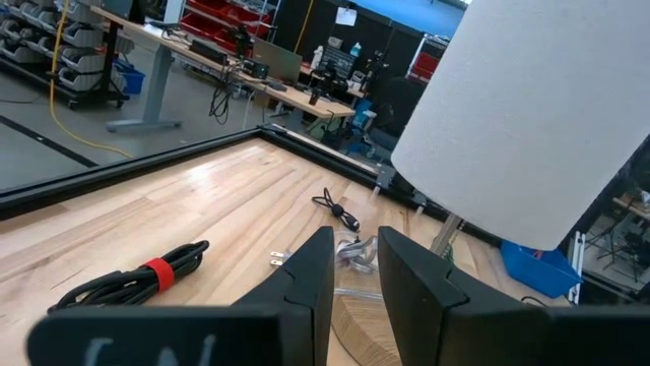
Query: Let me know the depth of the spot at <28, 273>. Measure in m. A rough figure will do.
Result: 0.27
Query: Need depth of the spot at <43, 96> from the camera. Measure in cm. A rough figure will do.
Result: 254
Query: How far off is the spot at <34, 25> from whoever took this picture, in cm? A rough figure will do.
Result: 252
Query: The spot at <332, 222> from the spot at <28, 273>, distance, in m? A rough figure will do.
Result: 0.39
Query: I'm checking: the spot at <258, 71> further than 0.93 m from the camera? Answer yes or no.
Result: yes
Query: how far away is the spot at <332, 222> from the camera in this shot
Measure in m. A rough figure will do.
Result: 0.57
